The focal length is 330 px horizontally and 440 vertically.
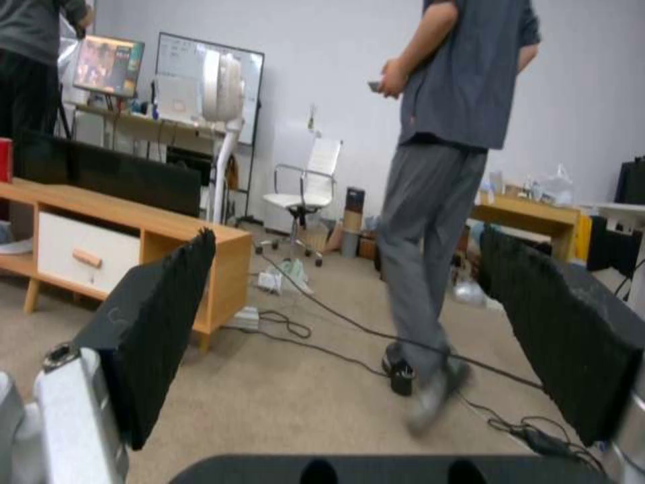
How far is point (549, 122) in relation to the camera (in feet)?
12.066

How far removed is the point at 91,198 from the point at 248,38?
3.340 m

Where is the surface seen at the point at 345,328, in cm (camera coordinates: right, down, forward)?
(12.0, 36.6, 180.8)

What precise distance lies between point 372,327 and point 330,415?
817 mm

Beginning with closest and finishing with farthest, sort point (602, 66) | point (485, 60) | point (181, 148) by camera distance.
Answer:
point (485, 60)
point (181, 148)
point (602, 66)

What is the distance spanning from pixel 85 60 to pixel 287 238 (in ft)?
7.040

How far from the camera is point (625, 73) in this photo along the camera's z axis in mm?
3570

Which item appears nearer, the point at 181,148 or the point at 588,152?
the point at 181,148

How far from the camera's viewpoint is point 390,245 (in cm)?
121.3

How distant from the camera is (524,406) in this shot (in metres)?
1.411

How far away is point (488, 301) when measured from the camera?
276.6 cm

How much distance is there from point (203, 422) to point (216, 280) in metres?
0.337

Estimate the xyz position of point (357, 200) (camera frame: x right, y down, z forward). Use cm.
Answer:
(36.3, -31.3, 345.7)

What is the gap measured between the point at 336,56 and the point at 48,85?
9.516 feet

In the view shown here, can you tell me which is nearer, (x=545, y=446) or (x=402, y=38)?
(x=545, y=446)

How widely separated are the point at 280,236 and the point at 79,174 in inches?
95.69

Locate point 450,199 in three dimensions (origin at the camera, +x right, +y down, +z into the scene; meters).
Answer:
(0.496, -0.117, 1.273)

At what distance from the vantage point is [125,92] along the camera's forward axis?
2.496 metres

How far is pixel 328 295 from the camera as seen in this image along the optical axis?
2.284m

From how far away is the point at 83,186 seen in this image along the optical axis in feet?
4.889

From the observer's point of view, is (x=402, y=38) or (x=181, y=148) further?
(x=402, y=38)

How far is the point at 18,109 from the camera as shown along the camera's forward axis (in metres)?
1.843

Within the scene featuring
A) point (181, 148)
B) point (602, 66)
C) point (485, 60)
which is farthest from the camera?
point (602, 66)
